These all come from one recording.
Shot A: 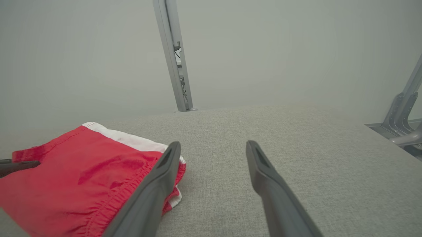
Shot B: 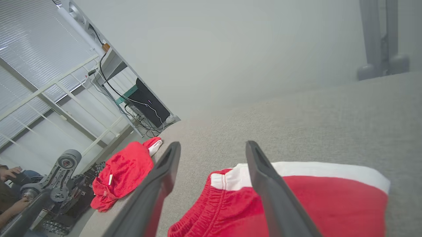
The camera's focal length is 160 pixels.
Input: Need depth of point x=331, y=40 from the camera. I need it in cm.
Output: 43.1
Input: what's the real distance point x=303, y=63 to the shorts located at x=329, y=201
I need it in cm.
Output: 51.5
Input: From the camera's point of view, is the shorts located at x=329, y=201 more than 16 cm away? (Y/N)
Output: N
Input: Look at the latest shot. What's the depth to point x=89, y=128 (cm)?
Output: 217.1
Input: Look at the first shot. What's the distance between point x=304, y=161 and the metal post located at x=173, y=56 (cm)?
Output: 56.8
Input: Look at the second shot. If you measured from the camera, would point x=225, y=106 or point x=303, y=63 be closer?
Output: point x=303, y=63
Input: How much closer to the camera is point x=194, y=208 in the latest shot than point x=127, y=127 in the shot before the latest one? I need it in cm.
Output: 17.4
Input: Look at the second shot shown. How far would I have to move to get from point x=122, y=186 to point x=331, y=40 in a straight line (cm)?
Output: 66.8
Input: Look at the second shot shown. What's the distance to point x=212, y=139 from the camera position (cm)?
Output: 34.7
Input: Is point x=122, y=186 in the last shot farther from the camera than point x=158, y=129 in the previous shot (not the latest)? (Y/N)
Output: Y
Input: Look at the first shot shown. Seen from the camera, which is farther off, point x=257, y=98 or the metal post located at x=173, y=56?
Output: point x=257, y=98
